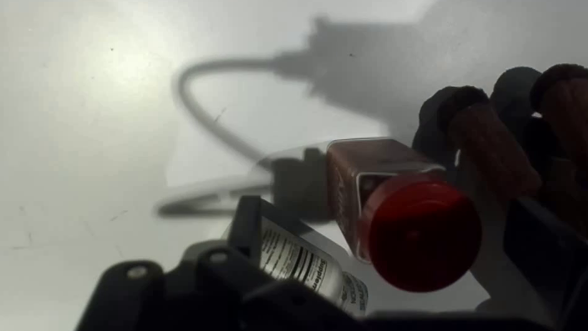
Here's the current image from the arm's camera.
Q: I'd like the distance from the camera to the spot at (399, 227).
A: approximately 6.8 inches
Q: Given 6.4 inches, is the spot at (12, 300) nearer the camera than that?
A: nope
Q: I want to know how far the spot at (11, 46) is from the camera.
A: approximately 9.6 inches
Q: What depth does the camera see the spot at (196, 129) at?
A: approximately 10.2 inches
